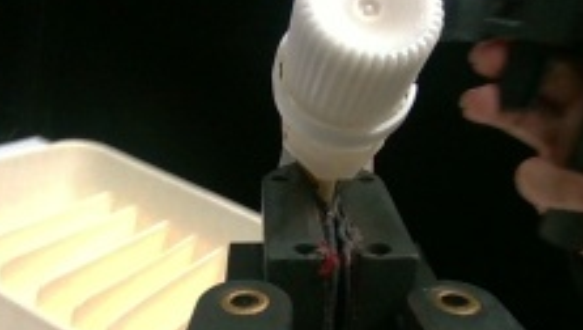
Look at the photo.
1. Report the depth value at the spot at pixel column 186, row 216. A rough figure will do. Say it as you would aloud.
Sixteen inches.
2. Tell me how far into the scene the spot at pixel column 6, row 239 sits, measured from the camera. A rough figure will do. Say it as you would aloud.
Thirteen inches.
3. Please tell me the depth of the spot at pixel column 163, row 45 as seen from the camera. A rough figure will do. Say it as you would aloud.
Forty-five inches.
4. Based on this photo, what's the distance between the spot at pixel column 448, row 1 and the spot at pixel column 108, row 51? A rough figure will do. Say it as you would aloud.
Forty-four inches.
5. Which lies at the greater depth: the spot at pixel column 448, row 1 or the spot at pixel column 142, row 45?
The spot at pixel column 142, row 45.
